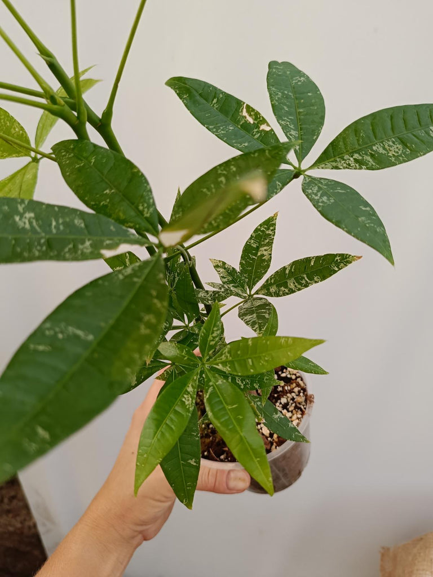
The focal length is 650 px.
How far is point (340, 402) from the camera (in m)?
0.802
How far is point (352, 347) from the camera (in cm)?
76.6
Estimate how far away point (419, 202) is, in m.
0.656
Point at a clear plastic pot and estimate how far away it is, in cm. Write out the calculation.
Pixel: (280, 460)
Edges: (203, 465), (309, 443)
Span in the image = sqrt((309 - 203)**2 + (465 - 443)**2) = 108 px
Actual span ~ 10.5 cm
Depth = focal length * actual span / span in the image = 650 * 10.5 / 108 = 63.2 cm
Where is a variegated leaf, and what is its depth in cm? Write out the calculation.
Pixel: (224, 114)
Edges: (169, 79), (270, 145)
Span in the image = sqrt((270 - 169)**2 + (145 - 79)**2) = 121 px
Actual span ~ 7.6 cm
Depth = focal length * actual span / span in the image = 650 * 7.6 / 121 = 40.8 cm
